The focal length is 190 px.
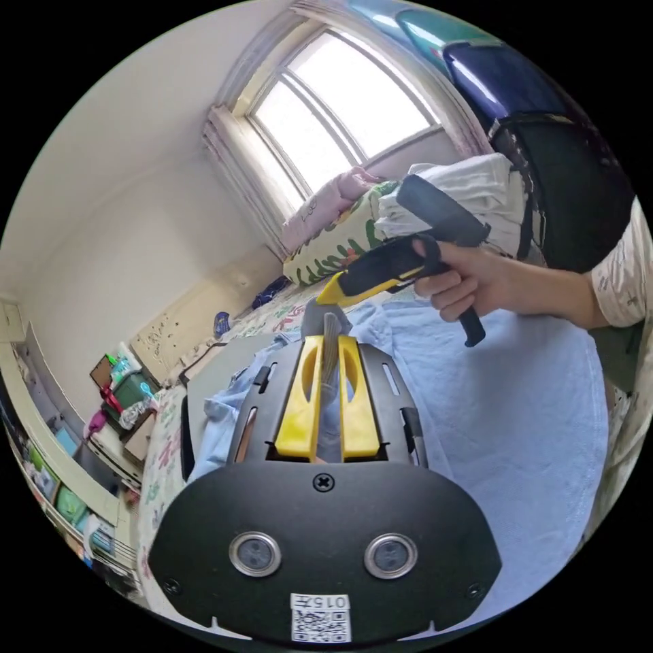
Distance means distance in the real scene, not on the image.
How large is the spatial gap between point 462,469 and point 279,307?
1.231m

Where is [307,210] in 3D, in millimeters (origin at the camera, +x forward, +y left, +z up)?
(1070, 144, 786)

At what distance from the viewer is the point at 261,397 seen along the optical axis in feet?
0.258

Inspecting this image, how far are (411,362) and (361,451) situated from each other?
0.714 ft

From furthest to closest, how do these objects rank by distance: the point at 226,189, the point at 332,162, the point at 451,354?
the point at 226,189
the point at 332,162
the point at 451,354

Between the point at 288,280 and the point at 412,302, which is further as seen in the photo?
the point at 288,280

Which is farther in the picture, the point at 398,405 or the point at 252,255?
the point at 252,255

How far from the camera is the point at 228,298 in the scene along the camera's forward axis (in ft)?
6.507

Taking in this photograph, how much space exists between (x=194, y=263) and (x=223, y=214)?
73.3 cm

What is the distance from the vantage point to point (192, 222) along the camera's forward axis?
5.520ft

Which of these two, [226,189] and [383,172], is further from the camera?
[226,189]

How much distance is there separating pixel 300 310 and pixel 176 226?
2.130m

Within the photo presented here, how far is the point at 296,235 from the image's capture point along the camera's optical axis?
128.3 centimetres

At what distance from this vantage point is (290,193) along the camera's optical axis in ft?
5.335

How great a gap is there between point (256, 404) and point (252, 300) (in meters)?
2.281

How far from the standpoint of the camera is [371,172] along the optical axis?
1.038 meters

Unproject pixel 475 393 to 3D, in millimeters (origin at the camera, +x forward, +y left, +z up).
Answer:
(162, -153, -63)

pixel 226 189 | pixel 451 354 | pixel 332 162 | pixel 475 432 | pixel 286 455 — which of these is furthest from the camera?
pixel 226 189

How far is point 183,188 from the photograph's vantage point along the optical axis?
1522 millimetres

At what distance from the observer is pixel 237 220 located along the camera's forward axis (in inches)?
79.46

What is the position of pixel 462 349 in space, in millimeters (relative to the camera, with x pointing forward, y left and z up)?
(216, -174, -20)

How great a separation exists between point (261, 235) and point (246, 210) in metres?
0.370

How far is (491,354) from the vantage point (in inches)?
7.13
